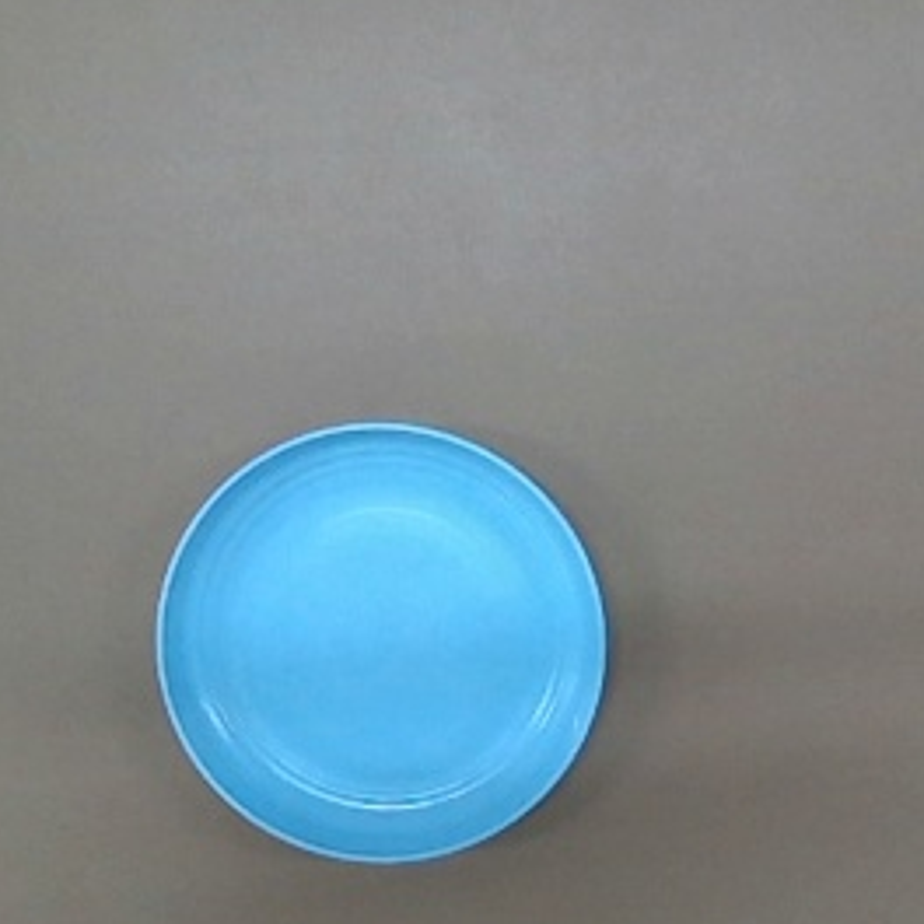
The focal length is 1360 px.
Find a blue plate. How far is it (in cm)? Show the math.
Pixel: (379, 600)
Edges: (159, 642), (603, 642)
Size in pixels = 603 - 159 = 444 px
Physical size ~ 19.7 cm
Depth = focal length * physical size / size in pixels = 1360 * 19.7 / 444 = 60.3 cm
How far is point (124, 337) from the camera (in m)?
0.610
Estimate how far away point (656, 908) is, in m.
0.636
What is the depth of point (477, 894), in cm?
63.5
